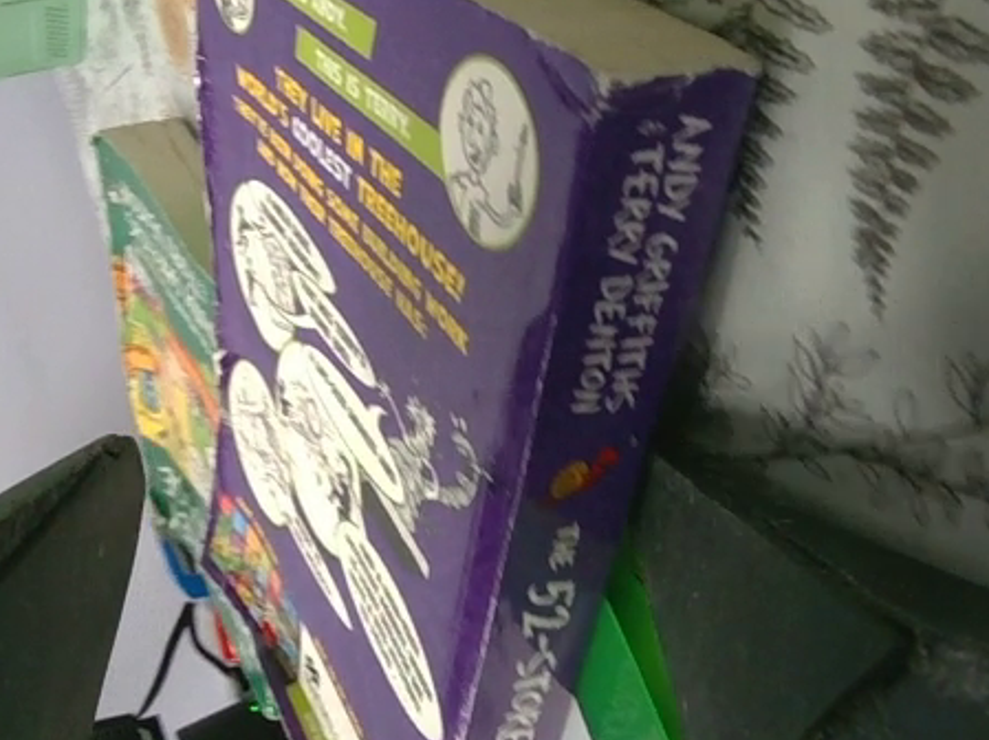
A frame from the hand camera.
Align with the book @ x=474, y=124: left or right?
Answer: Right, as far as I can tell.
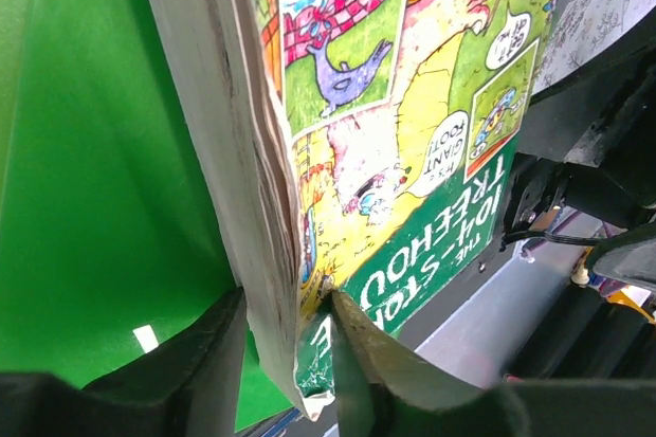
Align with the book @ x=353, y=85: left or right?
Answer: Right, as far as I can tell.
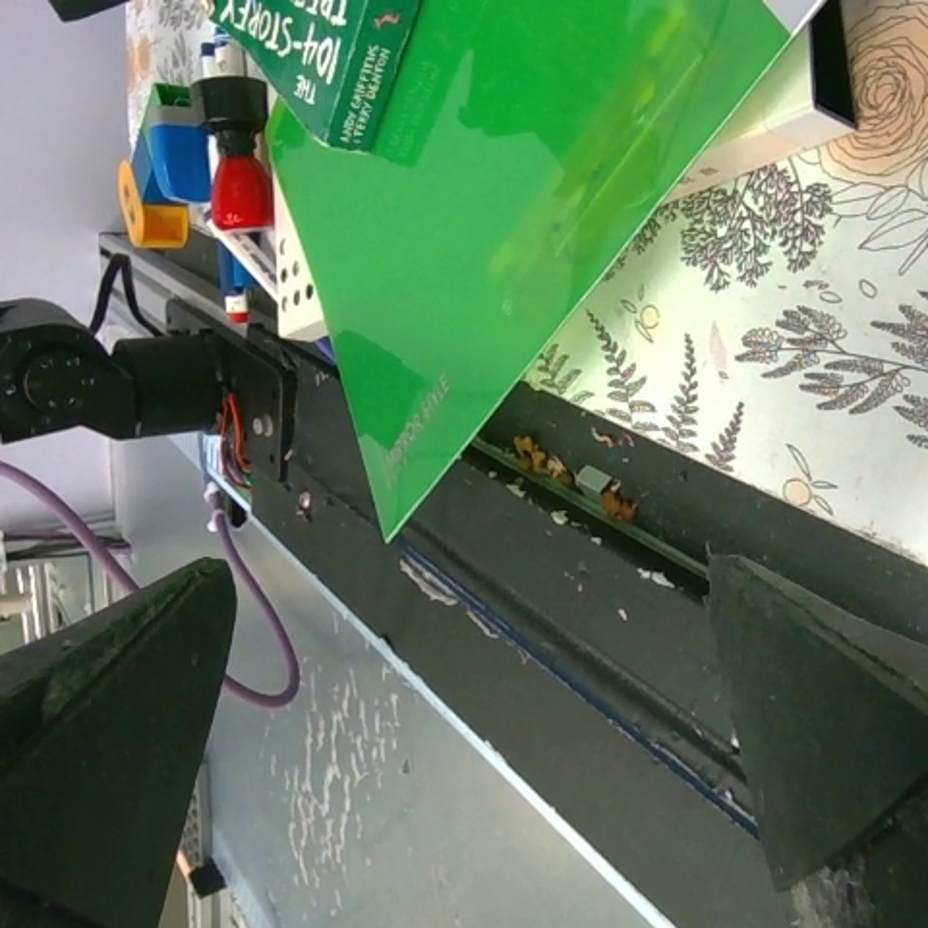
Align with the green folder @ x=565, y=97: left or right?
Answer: Right, as far as I can tell.
